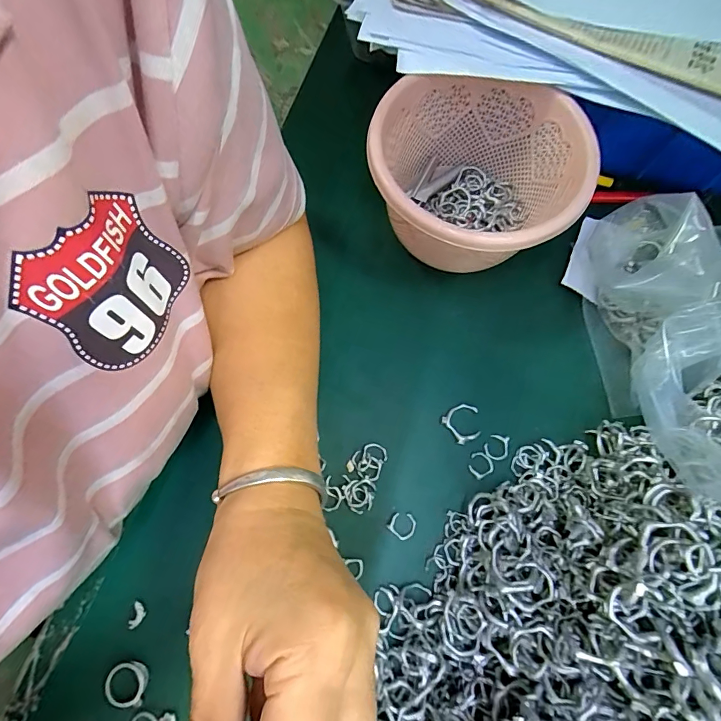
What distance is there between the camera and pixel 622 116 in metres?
0.291

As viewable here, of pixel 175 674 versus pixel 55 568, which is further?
pixel 175 674

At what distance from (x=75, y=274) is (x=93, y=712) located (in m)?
0.265

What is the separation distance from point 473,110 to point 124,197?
0.278 metres

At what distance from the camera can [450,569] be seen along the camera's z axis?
0.275 m

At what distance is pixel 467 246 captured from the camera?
25.5cm

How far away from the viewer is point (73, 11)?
109 millimetres

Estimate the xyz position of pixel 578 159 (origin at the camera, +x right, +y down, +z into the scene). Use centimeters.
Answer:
(14.8, -13.6, 28.1)

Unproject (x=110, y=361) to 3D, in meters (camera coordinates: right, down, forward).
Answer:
(-0.099, 0.000, 0.167)

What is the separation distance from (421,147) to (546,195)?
10.8 centimetres

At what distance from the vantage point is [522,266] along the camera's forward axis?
1.157 ft

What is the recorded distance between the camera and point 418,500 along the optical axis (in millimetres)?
289

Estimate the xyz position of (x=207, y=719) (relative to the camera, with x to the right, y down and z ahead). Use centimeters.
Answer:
(-5.3, 12.3, 14.5)

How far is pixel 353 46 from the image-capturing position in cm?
41.0

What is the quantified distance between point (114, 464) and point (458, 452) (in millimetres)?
213

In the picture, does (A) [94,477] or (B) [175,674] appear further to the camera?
(B) [175,674]

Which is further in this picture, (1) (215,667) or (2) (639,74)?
(2) (639,74)

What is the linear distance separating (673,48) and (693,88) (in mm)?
28

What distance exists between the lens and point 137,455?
0.209 meters

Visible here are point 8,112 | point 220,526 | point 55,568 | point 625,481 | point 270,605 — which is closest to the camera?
point 8,112

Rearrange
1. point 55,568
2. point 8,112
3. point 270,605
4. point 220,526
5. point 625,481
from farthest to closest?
point 625,481 > point 55,568 > point 220,526 > point 270,605 > point 8,112

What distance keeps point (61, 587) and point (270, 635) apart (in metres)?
0.131

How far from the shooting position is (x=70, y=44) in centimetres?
11.2
